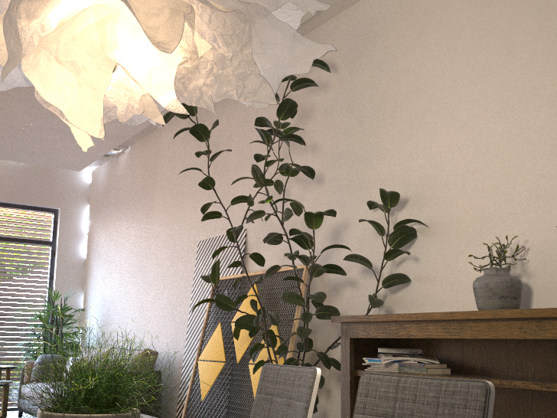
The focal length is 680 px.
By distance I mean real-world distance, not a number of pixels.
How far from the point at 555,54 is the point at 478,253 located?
3.76 ft

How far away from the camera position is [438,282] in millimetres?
4163

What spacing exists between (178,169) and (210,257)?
1.39m

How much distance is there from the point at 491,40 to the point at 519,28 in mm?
194

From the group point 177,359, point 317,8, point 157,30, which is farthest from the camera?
point 177,359

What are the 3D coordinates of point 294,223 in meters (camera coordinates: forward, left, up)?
(5.52, -0.13, -0.12)

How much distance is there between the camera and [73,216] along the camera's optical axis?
1000cm

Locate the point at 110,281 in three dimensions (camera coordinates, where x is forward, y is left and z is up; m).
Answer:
(9.01, 2.26, -0.97)

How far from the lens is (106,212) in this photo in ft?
31.1

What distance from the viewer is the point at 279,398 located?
7.42 feet

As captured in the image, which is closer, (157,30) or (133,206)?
(157,30)

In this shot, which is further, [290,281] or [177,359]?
[177,359]

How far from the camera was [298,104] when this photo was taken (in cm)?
569

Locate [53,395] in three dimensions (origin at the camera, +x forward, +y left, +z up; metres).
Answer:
(1.53, 0.52, -0.43)

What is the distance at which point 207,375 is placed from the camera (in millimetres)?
5892

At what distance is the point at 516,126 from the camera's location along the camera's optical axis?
383 cm

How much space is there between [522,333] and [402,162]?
170 centimetres

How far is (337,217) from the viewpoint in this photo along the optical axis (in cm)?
506

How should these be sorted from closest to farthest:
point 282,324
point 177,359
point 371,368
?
point 371,368
point 282,324
point 177,359

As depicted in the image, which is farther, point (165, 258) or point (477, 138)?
point (165, 258)

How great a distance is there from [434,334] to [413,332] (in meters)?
0.15

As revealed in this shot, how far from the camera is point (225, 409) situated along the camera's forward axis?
5469 mm

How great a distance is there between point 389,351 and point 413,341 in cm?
18
